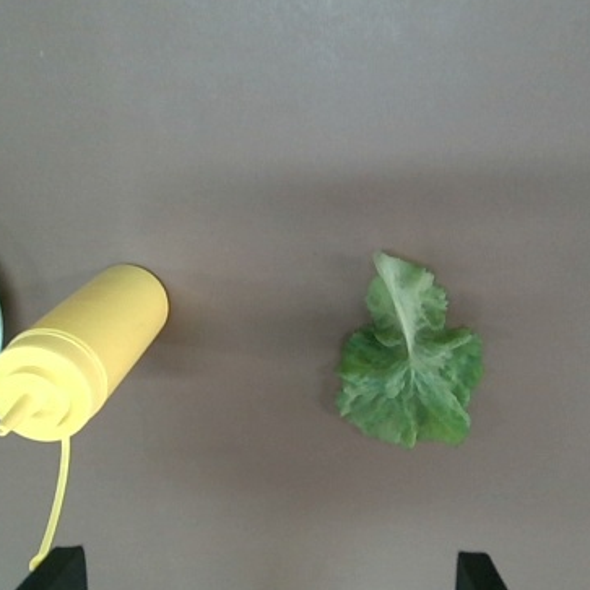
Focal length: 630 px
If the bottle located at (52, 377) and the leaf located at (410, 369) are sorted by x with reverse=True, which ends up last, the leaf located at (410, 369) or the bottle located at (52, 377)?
The bottle
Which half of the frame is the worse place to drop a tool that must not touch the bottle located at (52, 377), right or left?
Left
